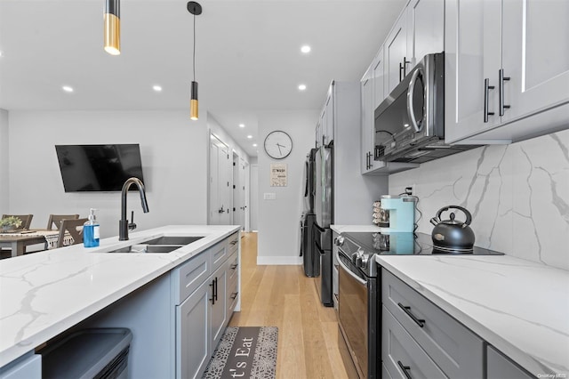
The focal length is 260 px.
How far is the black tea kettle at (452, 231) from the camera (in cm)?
128.8
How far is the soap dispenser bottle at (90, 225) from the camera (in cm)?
143.9
